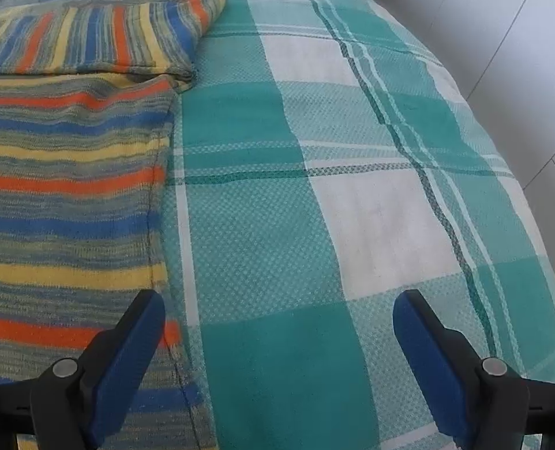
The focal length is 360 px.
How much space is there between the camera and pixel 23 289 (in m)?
0.13

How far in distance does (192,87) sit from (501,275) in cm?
25.1

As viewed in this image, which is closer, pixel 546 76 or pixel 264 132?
pixel 264 132

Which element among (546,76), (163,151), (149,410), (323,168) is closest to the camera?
(149,410)

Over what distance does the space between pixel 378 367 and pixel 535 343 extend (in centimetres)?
12.2

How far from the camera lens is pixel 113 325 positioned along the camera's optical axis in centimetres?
13.8

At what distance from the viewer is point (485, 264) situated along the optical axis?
0.20m

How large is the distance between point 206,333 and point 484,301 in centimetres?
15.9

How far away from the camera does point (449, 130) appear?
0.913ft

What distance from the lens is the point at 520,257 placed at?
0.21 metres

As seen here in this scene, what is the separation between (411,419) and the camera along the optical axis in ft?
0.47

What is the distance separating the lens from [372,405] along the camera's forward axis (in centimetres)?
14.7

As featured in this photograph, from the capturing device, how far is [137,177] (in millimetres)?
181

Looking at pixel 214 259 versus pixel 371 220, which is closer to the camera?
pixel 214 259

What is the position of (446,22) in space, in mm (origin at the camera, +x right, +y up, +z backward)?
(655, 769, -1091)

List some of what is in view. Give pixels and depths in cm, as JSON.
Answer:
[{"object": "striped shirt", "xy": [87, 41], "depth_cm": 24.5}]

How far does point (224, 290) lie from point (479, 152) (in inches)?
9.90

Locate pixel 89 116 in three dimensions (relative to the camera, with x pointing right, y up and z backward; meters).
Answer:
(-0.125, 0.071, -0.204)
